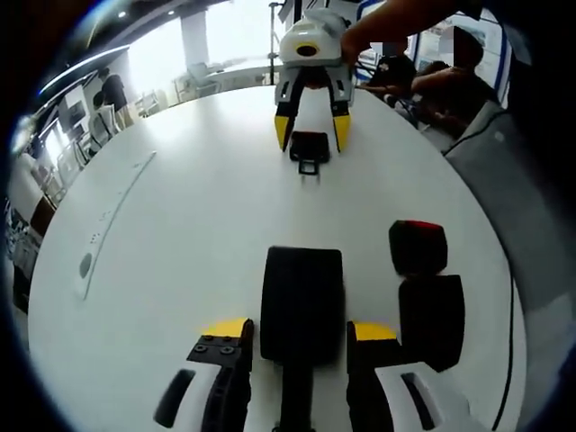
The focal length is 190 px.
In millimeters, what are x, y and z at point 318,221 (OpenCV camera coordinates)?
(21, -8, 184)

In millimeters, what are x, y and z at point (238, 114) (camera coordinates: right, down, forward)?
(-132, -262, 361)

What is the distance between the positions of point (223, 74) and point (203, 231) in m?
2.307

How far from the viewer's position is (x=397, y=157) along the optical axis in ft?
0.853

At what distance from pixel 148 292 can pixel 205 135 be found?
300 millimetres

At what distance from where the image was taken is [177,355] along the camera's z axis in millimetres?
108

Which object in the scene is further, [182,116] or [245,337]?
[182,116]

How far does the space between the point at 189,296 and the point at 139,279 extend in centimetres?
7.1

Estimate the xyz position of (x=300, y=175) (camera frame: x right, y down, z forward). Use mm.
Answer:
(4, -65, 223)

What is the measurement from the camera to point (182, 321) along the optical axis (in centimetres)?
12.5

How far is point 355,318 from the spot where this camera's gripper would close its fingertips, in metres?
0.045

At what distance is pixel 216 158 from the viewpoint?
0.252m

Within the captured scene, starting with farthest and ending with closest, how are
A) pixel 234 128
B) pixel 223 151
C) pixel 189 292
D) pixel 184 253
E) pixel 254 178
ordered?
pixel 234 128, pixel 223 151, pixel 254 178, pixel 184 253, pixel 189 292

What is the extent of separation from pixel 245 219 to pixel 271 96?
0.453 meters

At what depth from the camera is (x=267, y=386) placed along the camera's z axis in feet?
0.331

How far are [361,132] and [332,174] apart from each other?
0.153 m

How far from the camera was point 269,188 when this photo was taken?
8.30 inches

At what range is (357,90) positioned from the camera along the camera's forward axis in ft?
1.784

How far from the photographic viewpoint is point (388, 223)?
0.602 feet

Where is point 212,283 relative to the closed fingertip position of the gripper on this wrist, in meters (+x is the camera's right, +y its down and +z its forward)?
(-0.075, -0.013, 0.031)

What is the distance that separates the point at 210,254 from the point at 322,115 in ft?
1.145

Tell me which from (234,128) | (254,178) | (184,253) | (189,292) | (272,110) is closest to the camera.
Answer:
(189,292)

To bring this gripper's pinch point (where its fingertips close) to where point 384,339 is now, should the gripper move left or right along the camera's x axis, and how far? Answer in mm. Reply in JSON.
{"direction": "right", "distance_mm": 39}

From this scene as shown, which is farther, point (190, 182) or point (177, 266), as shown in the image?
point (190, 182)

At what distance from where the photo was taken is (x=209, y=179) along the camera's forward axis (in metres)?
0.224

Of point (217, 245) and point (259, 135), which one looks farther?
point (259, 135)

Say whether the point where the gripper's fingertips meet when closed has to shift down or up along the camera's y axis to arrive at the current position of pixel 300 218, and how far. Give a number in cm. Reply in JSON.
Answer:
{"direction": "up", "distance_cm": 7.0}
